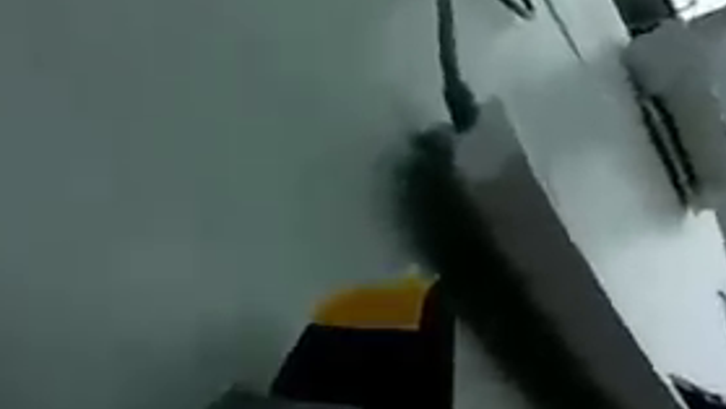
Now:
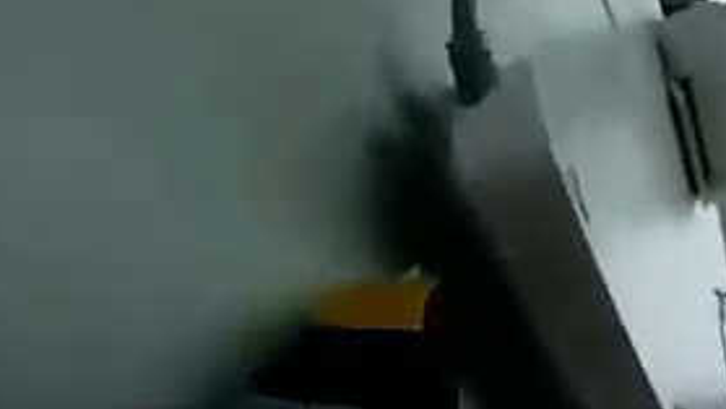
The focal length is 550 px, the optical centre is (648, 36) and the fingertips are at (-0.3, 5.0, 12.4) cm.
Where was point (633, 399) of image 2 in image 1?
[631, 366]
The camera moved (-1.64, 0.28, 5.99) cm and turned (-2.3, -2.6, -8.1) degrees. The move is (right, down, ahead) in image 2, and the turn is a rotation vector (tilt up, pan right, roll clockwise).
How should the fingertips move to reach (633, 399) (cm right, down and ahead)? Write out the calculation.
In image 1: (631, 366)
Lens distortion: too large to triangulate
Depth ≈ 14.1 cm
Right of the camera ≈ -0.5 cm
Down from the camera ≈ 11.1 cm
From the fingertips = (right, down, depth) − fingertips = (-0.5, 11.1, 14.1) − (-0.3, 5.0, 12.4) = (-0.2, 6.1, 1.7) cm
Between the fingers? no
